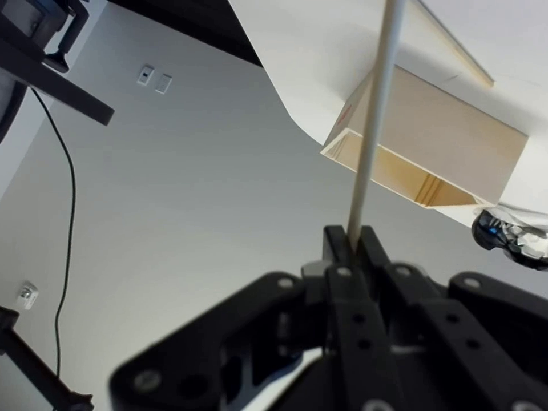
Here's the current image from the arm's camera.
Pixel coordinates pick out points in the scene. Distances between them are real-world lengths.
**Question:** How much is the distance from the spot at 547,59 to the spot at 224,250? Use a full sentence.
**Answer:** The spot at 224,250 lies at a distance from the spot at 547,59 of about 258.7 cm.

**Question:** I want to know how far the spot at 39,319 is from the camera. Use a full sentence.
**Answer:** The z-distance from the camera to the spot at 39,319 is 289.2 cm.

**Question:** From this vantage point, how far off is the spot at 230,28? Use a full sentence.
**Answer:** Along the camera's viewing axis, the spot at 230,28 is 284.1 cm out.

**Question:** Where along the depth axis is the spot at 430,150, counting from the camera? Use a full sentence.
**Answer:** In this image, the depth of the spot at 430,150 is roughly 33.0 cm.

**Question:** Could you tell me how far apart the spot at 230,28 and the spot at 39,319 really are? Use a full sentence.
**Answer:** The segment joining the spot at 230,28 and the spot at 39,319 has a length of 239.5 cm.

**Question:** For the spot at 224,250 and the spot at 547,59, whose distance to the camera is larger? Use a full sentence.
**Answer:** For the spot at 224,250 versus the spot at 547,59, the deeper object is the spot at 224,250.

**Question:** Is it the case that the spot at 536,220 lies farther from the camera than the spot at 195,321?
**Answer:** Yes

